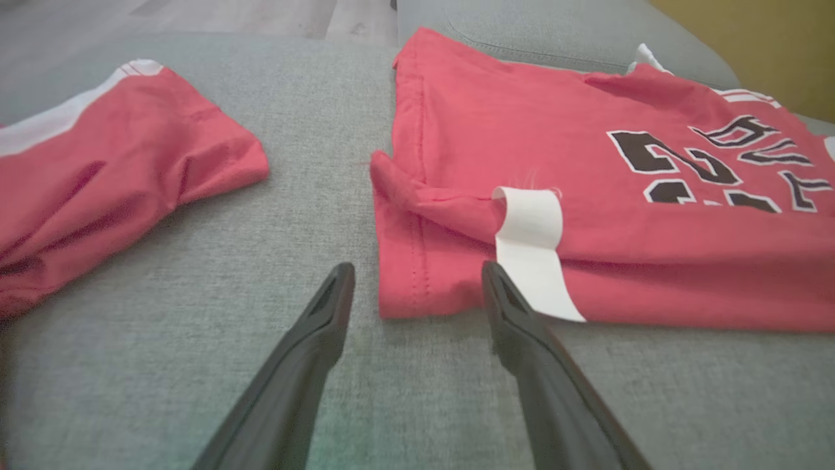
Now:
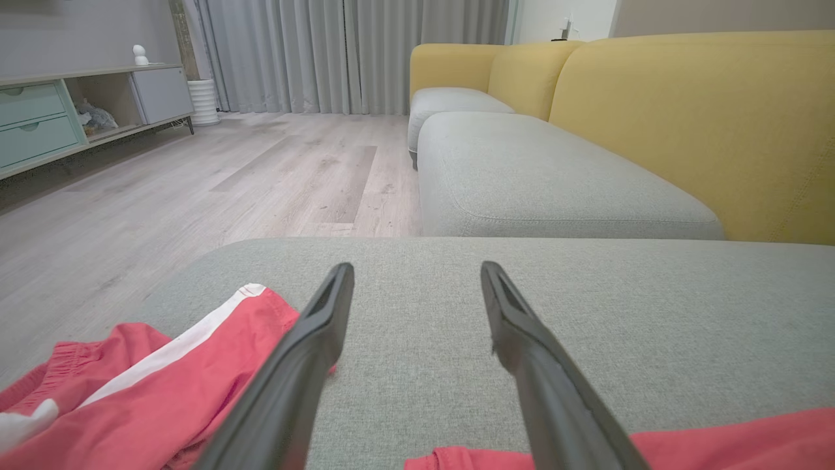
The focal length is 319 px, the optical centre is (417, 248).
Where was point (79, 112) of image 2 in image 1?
out of view
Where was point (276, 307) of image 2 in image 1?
[178, 91]
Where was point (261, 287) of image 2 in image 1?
[155, 65]
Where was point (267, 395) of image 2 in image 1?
on the gripper
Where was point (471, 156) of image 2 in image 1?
out of view
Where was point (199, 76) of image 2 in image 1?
out of view
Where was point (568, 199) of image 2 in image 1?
[589, 34]
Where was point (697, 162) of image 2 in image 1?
[736, 18]
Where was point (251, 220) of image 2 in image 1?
hidden
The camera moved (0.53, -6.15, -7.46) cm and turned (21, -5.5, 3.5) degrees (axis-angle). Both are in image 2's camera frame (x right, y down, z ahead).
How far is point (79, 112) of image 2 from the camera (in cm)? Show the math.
Same point in image 1: out of view, so can't triangulate
Depth by eye ≈ 176.3 cm
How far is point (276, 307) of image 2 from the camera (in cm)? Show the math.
Same point in image 1: (178, 91)
Lens distortion: too large to triangulate
Depth by eye ≈ 27.9 cm
